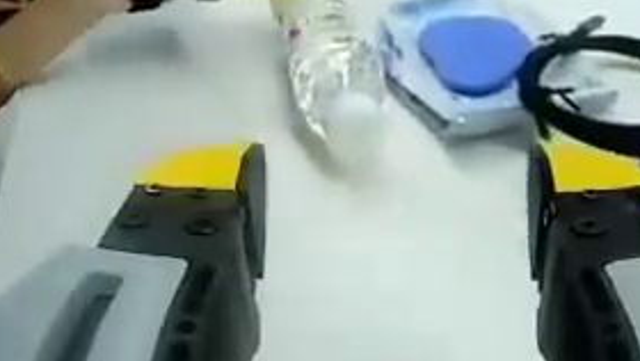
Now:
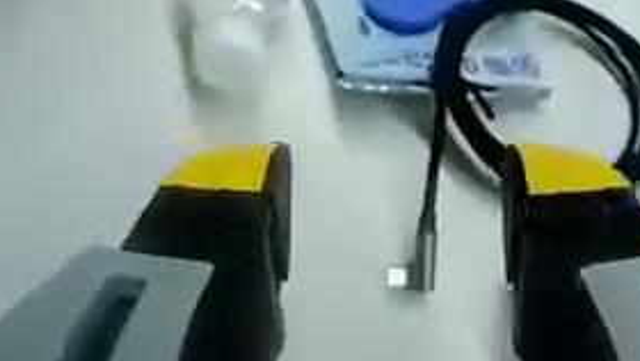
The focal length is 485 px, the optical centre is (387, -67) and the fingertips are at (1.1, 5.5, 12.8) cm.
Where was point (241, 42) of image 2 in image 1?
[358, 106]
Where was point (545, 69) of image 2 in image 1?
[606, 82]
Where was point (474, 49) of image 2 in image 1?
[547, 79]
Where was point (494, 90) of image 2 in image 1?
[575, 94]
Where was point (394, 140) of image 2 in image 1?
[504, 162]
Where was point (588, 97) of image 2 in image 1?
out of view
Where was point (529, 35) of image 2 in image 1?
[586, 66]
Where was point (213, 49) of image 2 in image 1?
[335, 117]
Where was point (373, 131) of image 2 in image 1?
[485, 161]
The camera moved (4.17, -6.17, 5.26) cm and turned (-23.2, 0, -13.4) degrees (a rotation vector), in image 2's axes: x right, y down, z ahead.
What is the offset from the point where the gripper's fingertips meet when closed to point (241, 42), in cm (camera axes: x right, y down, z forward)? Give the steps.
In image 1: (358, 106)
Lens distortion: small
Corrected for the turn = (358, 106) rotated by (23.2, 0, 13.4) degrees = (345, -106)
Disparity in y = -106 − 42 = -148 px
Pixels from centre = -106 − (-67) = -39 px
Depth = (focal length × move down − pixels from centre × move ahead) ÷ disparity = (485 × (-6.17) − (-39) × 5.26) ÷ (-148) = (-2992.45 − (-205.14)) ÷ (-148) = -2787.31 ÷ (-148) = 18.8 cm
Right of the camera ≈ -6.0 cm
Down from the camera ≈ 4.4 cm
From the fingertips = (right, down, depth) − fingertips = (-6.0, 4.4, 18.8) − (1.1, 5.5, 12.8) = (-7.1, -1.1, 6.0) cm
Between the fingers? no
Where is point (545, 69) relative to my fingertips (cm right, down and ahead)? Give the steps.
In image 1: (606, 82)
Lens distortion: too large to triangulate
Depth ≈ 22.8 cm
Right of the camera ≈ 7.9 cm
Down from the camera ≈ 6.8 cm
From the fingertips = (right, down, depth) − fingertips = (7.9, 6.8, 22.8) − (1.1, 5.5, 12.8) = (6.8, 1.3, 10.0) cm
Between the fingers? no
